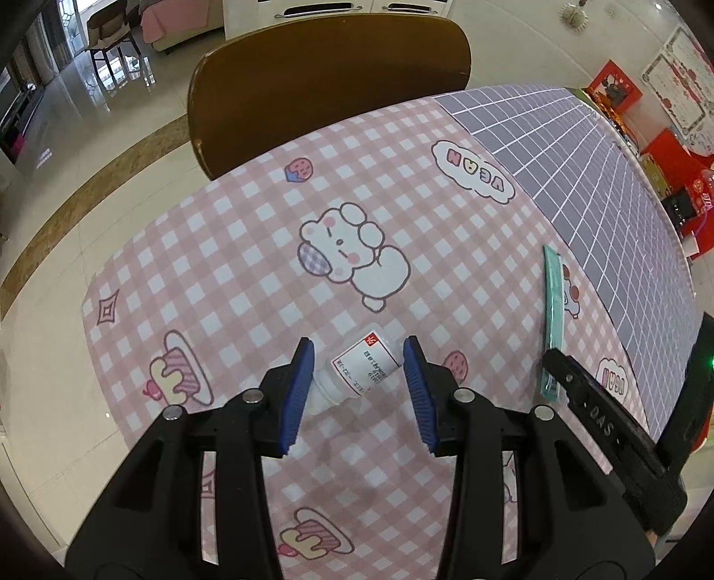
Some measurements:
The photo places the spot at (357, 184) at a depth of 21 cm.
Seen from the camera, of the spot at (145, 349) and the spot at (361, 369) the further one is the spot at (145, 349).
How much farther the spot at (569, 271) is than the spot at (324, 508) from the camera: 10 cm.
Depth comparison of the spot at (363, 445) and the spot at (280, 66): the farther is the spot at (280, 66).
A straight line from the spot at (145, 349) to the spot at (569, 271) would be 38 cm long.
